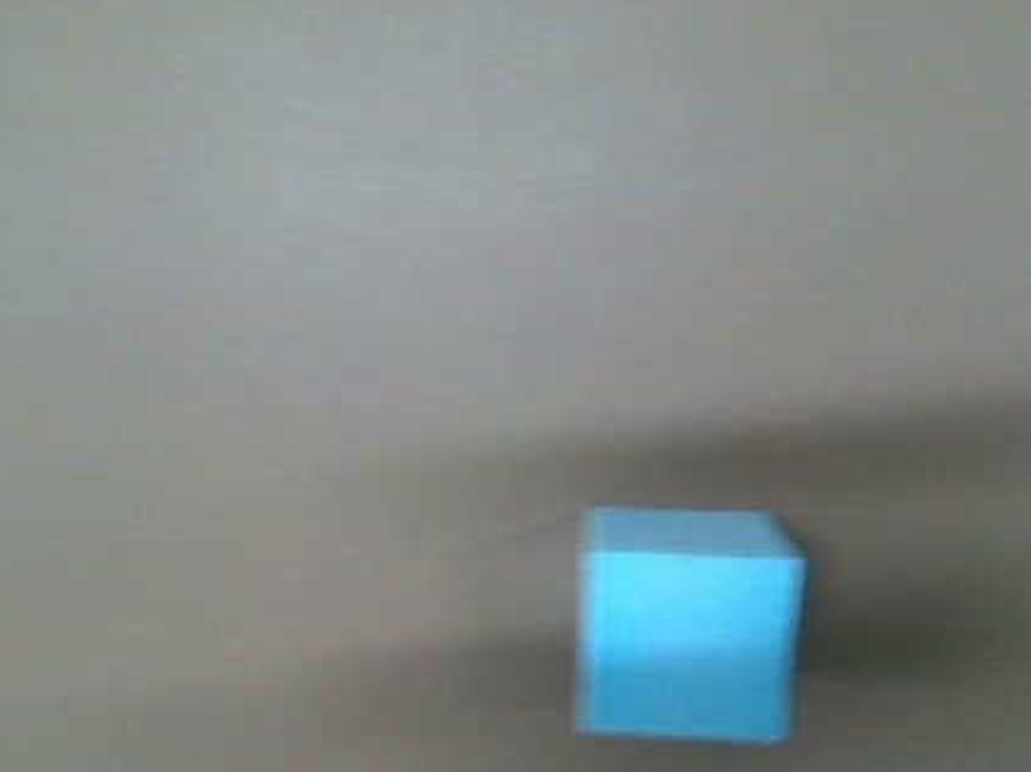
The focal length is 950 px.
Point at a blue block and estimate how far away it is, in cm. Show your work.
Pixel: (688, 593)
Endpoints: (581, 620), (795, 628)
Apparent size = sqrt((795 - 581)**2 + (628 - 620)**2) = 214 px
Actual size ~ 6.0 cm
Depth = focal length * actual size / apparent size = 950 * 6.0 / 214 = 26.6 cm
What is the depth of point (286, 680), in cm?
36.3
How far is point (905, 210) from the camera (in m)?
0.30
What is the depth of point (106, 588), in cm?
36.0
